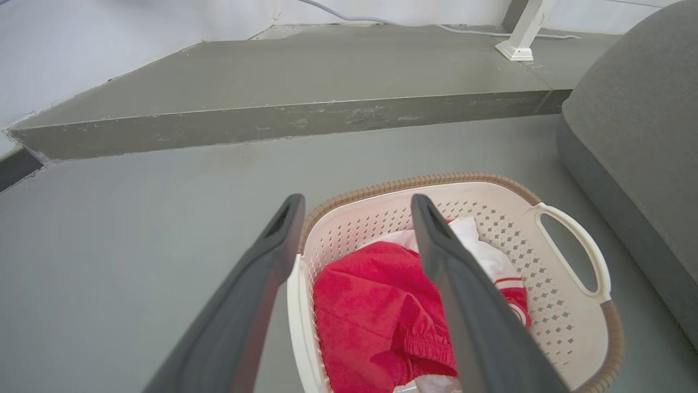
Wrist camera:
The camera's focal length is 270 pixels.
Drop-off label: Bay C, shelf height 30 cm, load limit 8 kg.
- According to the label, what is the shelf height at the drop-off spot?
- The shelf height is 30 cm.
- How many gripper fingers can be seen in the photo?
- Two
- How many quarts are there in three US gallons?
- There are 12 quarts in three US gallons.
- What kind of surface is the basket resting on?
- A smooth grey floor
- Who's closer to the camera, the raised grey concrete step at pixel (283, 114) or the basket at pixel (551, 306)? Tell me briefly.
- The nearer one is the basket.
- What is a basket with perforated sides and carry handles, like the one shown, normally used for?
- Holding and carrying laundry
